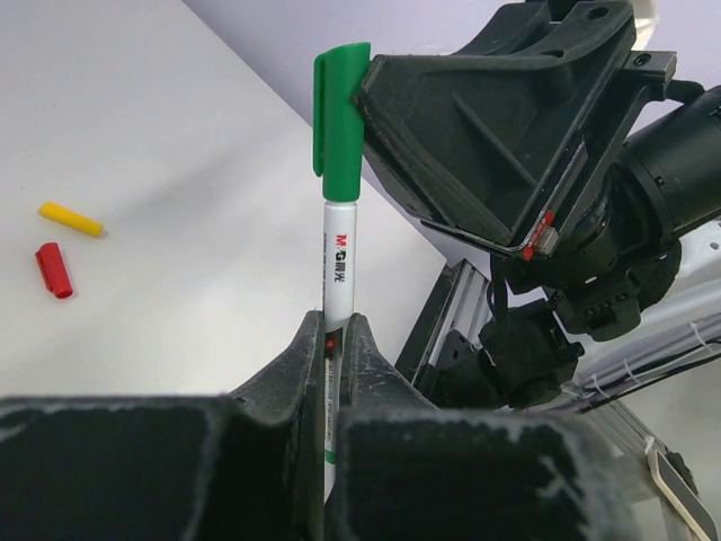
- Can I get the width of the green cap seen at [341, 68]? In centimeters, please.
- Maybe 1.3 centimeters.
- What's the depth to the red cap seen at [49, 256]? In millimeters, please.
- It's roughly 305 millimeters from the lens.
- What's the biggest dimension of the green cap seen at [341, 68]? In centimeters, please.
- I'd say 3.8 centimeters.
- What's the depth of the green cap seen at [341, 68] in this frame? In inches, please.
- About 4.3 inches.
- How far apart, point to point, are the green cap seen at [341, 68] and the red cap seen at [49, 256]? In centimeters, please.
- roughly 29.1 centimeters
